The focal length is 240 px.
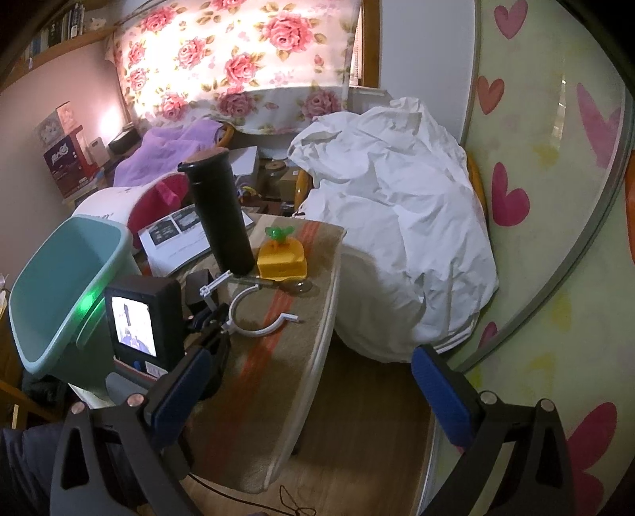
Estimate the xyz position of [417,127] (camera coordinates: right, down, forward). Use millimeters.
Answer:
(362, -517, 682)

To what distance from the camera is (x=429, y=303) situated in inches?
22.95

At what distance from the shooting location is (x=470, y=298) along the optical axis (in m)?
0.533

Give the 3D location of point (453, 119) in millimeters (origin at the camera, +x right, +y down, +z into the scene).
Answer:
(589, -656, 747)

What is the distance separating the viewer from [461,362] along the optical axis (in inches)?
25.53

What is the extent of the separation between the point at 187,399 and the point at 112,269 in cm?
23.8

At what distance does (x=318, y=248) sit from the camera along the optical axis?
0.439 m

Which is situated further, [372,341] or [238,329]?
[372,341]

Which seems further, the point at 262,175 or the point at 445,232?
the point at 262,175

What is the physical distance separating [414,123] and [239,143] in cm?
80.8

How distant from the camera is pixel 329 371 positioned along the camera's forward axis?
0.938 m

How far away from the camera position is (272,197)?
3.316ft

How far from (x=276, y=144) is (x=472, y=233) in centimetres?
93.3

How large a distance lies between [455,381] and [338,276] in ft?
1.103

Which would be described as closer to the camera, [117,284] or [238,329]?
[117,284]

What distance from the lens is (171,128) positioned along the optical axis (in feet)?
2.930

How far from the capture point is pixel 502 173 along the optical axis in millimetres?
500

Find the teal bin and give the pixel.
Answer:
(59, 278)
